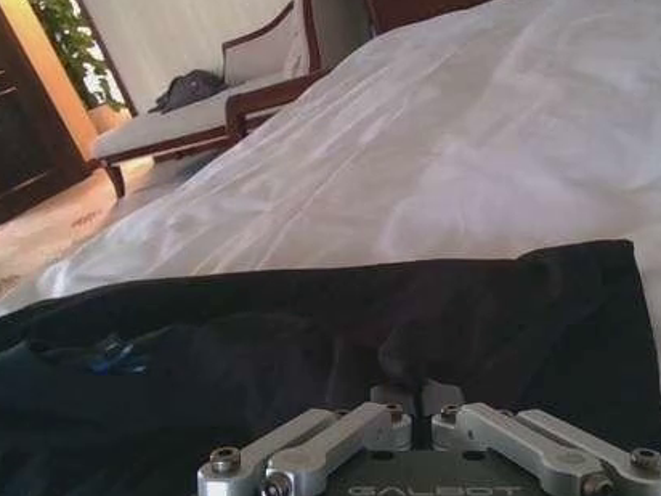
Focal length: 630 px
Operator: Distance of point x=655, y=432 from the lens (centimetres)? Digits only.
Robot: 25.5
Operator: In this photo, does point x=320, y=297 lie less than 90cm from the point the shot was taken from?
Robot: yes
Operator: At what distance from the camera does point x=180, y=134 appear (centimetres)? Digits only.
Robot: 361.9
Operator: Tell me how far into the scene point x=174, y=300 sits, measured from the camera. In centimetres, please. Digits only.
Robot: 44.5
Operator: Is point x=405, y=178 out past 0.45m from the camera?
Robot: yes
